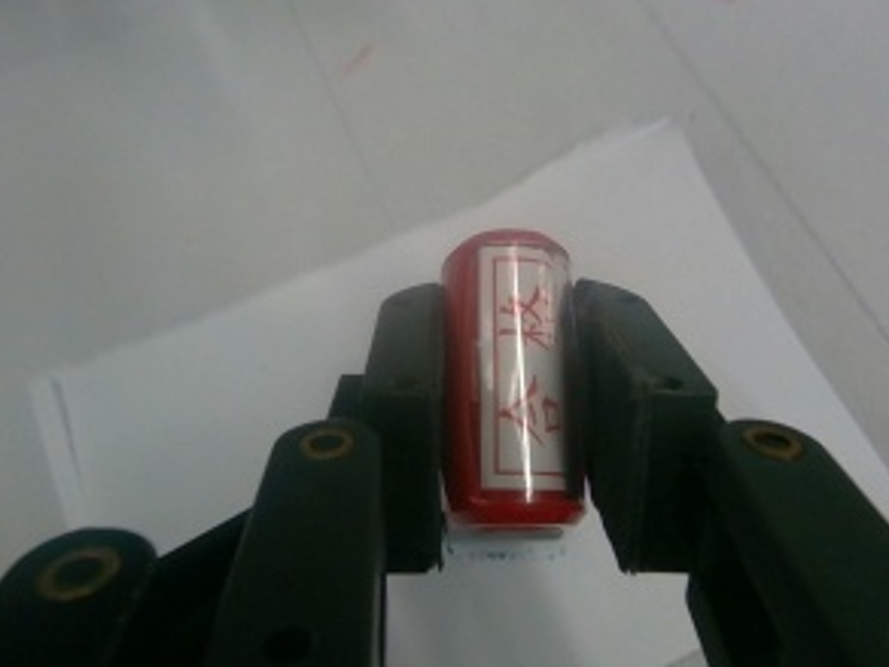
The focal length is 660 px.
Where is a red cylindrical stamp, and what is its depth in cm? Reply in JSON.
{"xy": [509, 467], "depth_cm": 8.5}
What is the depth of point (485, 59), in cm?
18.0
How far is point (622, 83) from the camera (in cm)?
17.6
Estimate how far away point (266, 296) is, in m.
0.151
